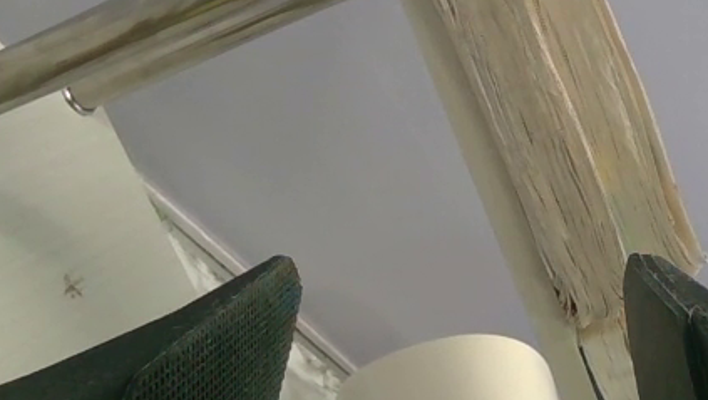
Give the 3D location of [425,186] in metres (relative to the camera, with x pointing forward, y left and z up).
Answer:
(0.720, -0.073, 0.013)

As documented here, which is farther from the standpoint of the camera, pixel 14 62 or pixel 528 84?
pixel 14 62

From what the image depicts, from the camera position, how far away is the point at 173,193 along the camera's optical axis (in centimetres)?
72.3

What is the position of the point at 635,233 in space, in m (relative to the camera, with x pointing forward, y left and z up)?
(0.295, -0.120, -0.015)

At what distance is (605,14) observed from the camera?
10.74 inches

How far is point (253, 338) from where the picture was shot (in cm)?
12.7

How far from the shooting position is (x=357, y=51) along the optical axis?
1.965ft

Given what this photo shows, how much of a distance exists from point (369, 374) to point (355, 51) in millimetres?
337

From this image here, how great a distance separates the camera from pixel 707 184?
714 mm

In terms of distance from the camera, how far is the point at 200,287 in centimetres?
71.3

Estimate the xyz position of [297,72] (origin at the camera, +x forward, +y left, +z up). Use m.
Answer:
(0.618, 0.045, 0.106)

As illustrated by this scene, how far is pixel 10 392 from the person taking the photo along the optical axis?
0.088m

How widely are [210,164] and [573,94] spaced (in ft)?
1.533

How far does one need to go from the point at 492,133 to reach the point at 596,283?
0.254 ft

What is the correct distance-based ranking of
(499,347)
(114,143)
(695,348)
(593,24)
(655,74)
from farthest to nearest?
(499,347) > (655,74) > (114,143) > (593,24) > (695,348)

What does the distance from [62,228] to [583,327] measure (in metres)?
0.328

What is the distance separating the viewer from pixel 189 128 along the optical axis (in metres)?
0.664

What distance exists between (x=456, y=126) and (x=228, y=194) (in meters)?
0.461

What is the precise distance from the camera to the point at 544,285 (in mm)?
302

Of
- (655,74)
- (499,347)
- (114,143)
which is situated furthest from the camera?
(499,347)

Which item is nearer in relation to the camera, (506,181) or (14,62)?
(506,181)

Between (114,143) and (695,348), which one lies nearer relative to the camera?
(695,348)

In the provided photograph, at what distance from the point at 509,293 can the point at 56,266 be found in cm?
53.7
